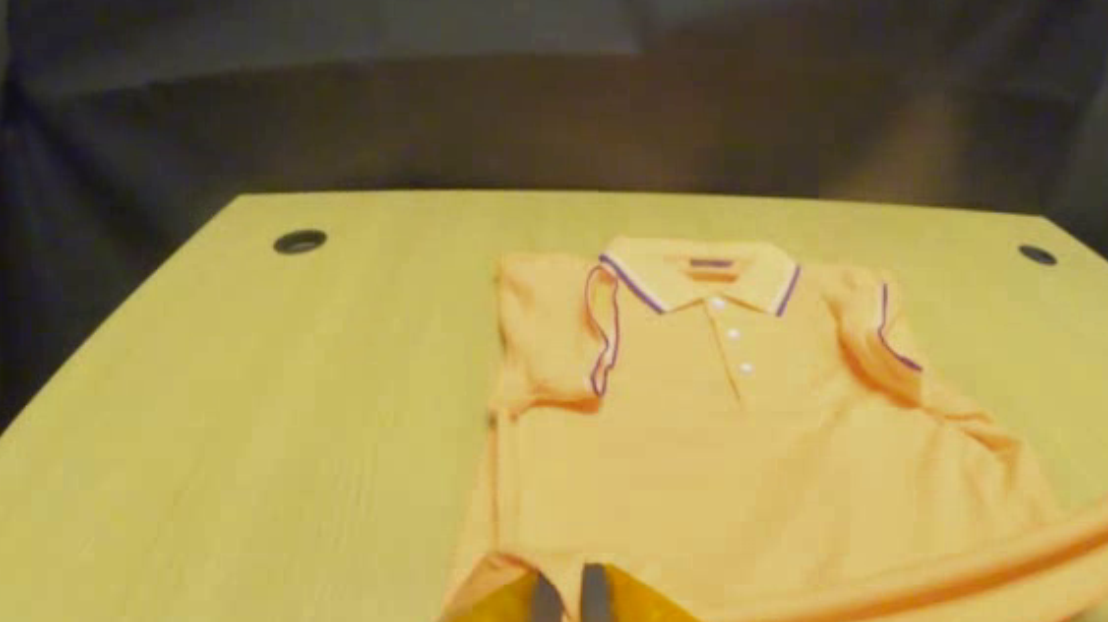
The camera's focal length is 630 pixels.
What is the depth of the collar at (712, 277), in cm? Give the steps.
Physical size ≈ 16.7 cm
Edges: (616, 273), (797, 281)
Apparent size = √((797 − 616)² + (281 − 273)²) = 181 px
Depth = focal length × physical size ÷ apparent size = 630 × 16.7 ÷ 181 = 58.1 cm
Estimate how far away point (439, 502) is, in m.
0.331
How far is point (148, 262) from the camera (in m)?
0.836
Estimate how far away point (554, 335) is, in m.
0.466
